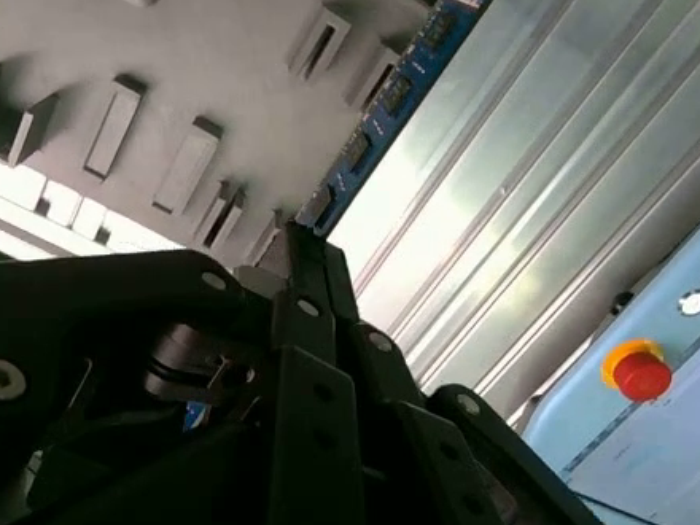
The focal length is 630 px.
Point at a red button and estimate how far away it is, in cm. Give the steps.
Location: (641, 377)
Opposite edges: (624, 359), (660, 395)
Apparent size = √((660 - 624)² + (395 - 359)²) = 51 px
Real size ≈ 2.9 cm
Depth = focal length · real size / apparent size = 630 · 2.9 / 51 = 35.8 cm
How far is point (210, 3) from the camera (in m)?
0.319
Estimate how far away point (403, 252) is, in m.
0.395
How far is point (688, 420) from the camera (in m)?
0.413
